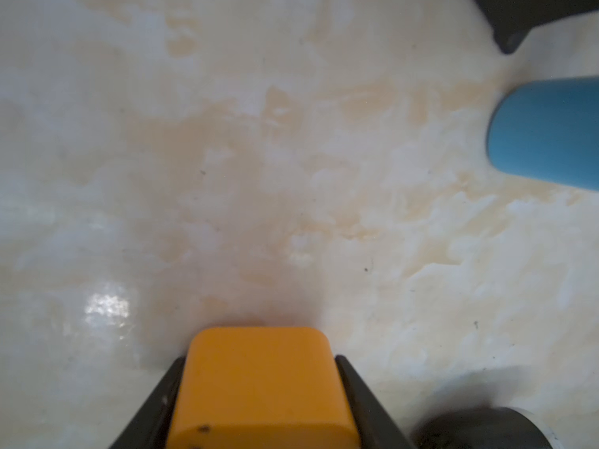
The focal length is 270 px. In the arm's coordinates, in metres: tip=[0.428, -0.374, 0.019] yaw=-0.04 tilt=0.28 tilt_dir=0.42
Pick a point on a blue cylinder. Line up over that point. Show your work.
Blue cylinder: pixel (568, 134)
Spot straight below the gripper: (257, 354)
Error right in the image ≈ 0.083 m
Error up in the image ≈ 0.075 m
Image right, in the arm's axes = (cos(yaw), sin(yaw)) = (cos(-0.04), sin(-0.04)) = (0.999, -0.040)
Image up, in the arm's axes = (-sin(yaw), cos(yaw)) = (0.040, 0.999)
Move = error right × image right + error up × image up = 0.083 × (0.999, -0.040) + 0.075 × (0.040, 0.999) = (0.086, 0.072) m
Goal = tip + move = (0.428, -0.374) + (0.086, 0.072) = (0.514, -0.302) m
Length of the move = √(0.086² + 0.072²) = 0.112 m
Lined up already (within 0.02 m)? 0.112 ≥ 0.02, so no
